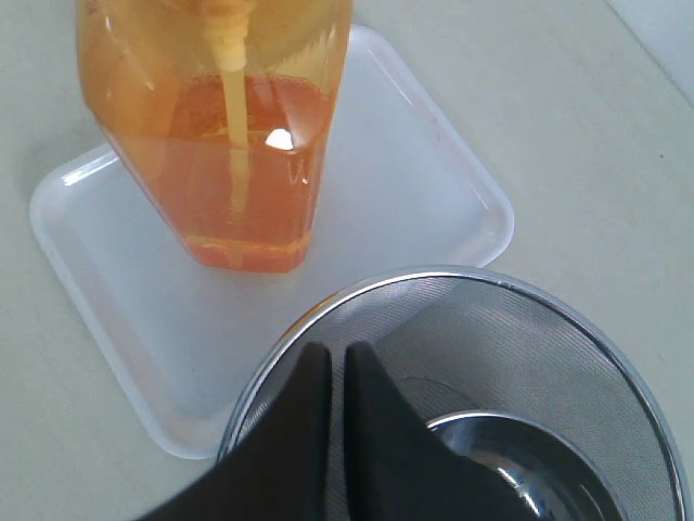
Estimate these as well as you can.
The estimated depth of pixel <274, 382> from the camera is 10.8 inches.
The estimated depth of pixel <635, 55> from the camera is 16.4 inches.
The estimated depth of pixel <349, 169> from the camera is 14.5 inches.
